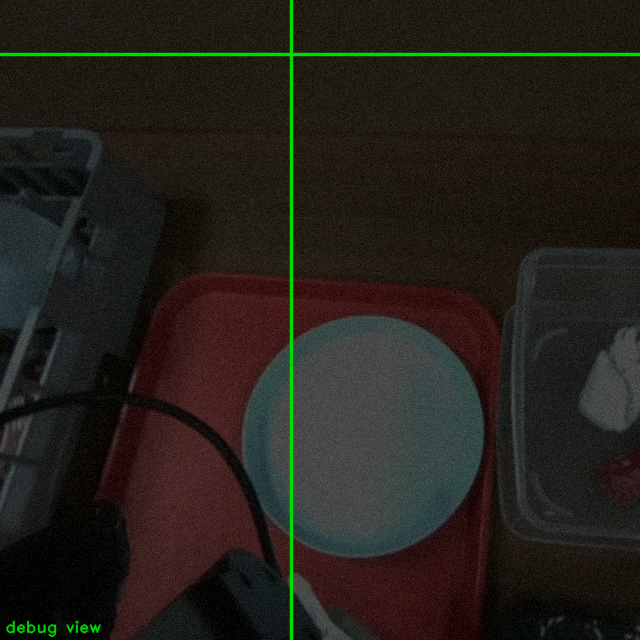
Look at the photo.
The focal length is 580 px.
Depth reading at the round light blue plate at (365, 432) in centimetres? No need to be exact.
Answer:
46
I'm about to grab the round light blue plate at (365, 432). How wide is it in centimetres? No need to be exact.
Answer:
18
